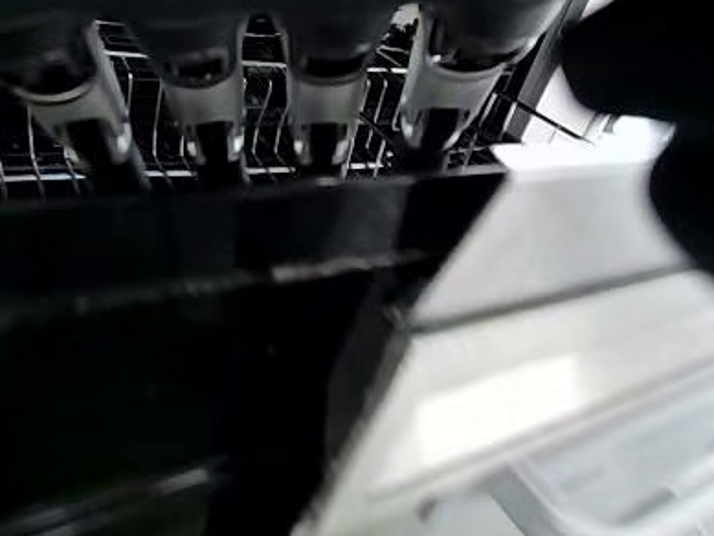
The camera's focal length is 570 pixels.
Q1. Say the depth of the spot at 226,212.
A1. 83 mm

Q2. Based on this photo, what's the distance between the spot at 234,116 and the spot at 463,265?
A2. 60 mm

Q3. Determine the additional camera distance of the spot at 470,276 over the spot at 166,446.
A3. 22 mm

